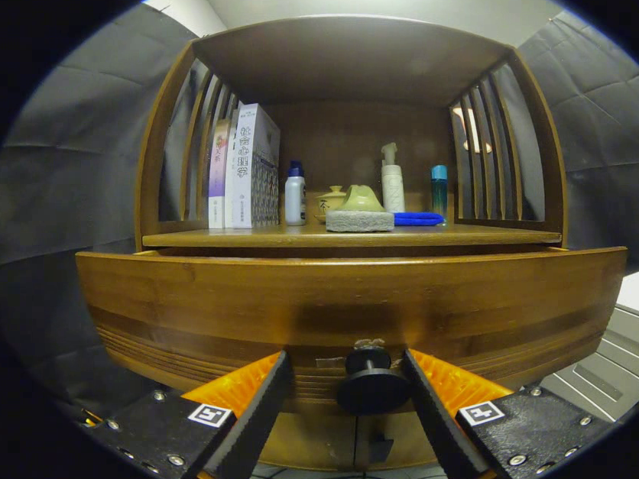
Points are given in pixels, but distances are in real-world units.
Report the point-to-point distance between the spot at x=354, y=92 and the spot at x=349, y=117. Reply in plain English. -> The spot at x=354, y=92 and the spot at x=349, y=117 are 3.0 inches apart.
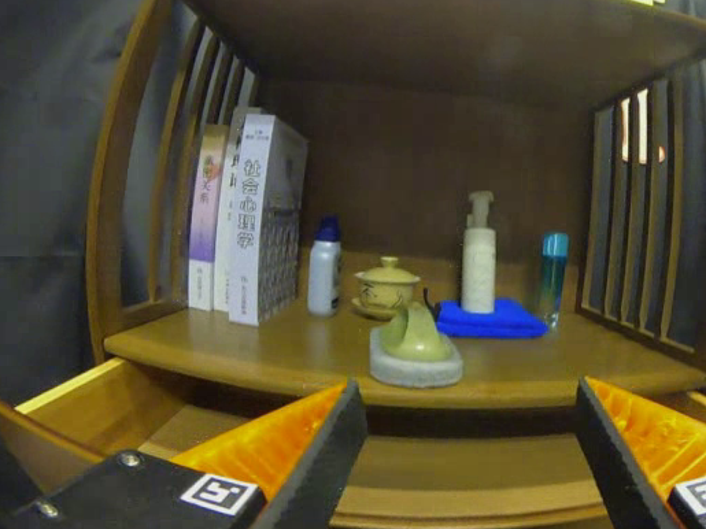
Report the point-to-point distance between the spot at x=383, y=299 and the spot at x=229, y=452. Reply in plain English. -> The spot at x=383, y=299 and the spot at x=229, y=452 are 17.2 inches apart.
